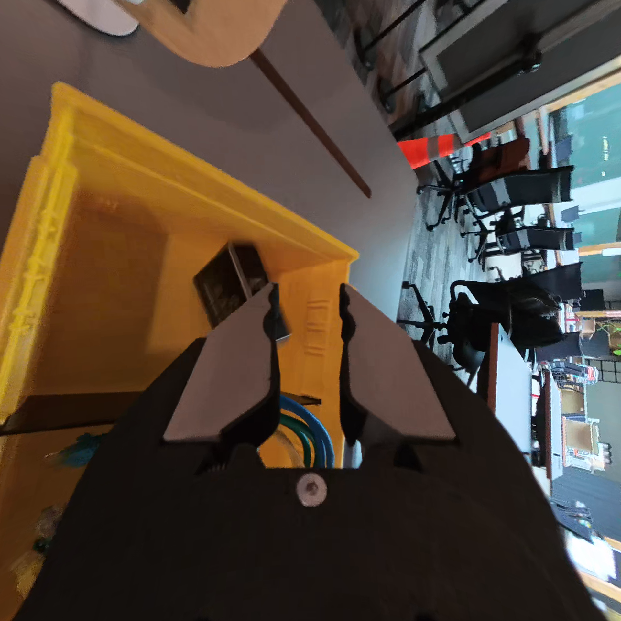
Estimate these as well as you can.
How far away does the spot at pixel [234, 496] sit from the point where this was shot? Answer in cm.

I'd estimate 4.9 cm.

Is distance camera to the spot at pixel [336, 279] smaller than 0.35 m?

Yes.

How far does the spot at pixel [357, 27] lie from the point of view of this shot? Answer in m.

The camera is 1.796 m from the spot at pixel [357, 27].

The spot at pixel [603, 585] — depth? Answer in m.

4.019 m from the camera.

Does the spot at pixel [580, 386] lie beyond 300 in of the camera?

No.

